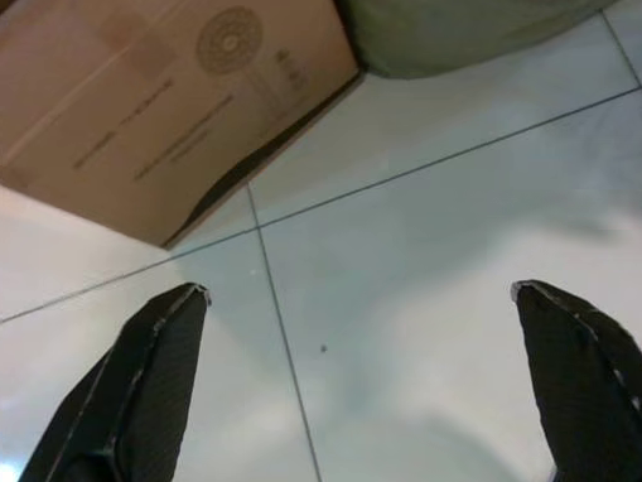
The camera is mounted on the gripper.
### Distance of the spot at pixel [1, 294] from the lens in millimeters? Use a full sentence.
Measured from the camera, the spot at pixel [1, 294] is 814 millimeters away.

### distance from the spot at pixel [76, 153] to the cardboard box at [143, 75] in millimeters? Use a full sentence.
Measured point to point, the spot at pixel [76, 153] and the cardboard box at [143, 75] are 96 millimeters apart.

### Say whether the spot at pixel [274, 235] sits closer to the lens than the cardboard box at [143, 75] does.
No

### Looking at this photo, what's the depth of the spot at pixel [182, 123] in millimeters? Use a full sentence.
From where the picture was taken, the spot at pixel [182, 123] is about 533 millimeters away.

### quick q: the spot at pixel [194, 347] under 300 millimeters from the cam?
Yes

